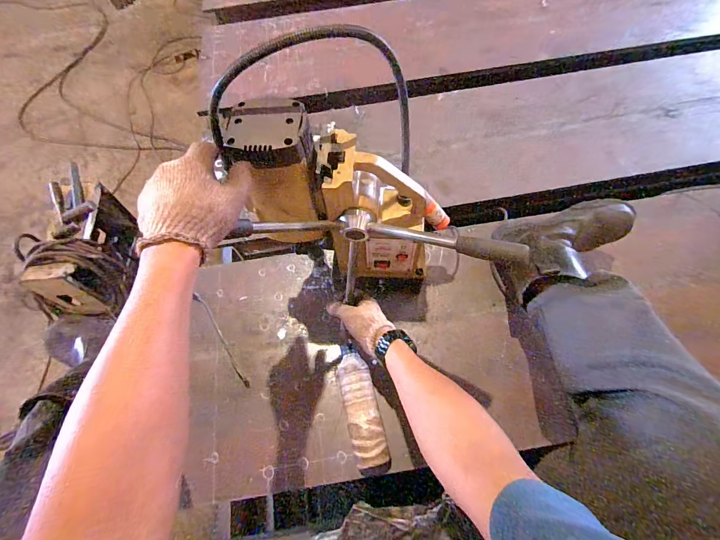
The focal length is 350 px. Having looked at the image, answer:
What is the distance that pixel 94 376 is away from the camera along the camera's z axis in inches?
10.43

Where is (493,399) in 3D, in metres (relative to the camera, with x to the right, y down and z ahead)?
(0.269, 0.261, 0.701)

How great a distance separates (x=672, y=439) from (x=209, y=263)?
2.886 ft

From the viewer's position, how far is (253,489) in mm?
634

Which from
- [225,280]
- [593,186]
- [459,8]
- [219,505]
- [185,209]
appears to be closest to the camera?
[185,209]

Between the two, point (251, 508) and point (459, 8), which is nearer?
point (251, 508)

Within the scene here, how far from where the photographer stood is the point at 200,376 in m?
0.711

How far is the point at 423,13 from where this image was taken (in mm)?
1435

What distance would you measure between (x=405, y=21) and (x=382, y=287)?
133.2 centimetres

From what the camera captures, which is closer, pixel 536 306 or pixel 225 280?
pixel 536 306

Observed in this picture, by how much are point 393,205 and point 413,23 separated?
129.5 centimetres

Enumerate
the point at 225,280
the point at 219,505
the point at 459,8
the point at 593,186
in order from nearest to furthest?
the point at 219,505 → the point at 225,280 → the point at 593,186 → the point at 459,8

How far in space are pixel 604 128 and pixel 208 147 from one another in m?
1.173

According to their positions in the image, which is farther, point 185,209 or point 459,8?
point 459,8

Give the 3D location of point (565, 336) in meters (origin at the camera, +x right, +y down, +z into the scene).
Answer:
(0.352, 0.114, 0.595)

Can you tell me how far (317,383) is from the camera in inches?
28.51

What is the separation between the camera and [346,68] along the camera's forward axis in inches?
49.04

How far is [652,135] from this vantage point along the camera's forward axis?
3.444ft

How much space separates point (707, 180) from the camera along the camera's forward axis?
0.941 meters

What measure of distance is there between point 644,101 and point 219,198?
4.231 feet

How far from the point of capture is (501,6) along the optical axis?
1.316 m

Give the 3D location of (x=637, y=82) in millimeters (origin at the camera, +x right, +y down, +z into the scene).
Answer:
(839, -566, 1054)

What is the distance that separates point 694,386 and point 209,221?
62.4cm
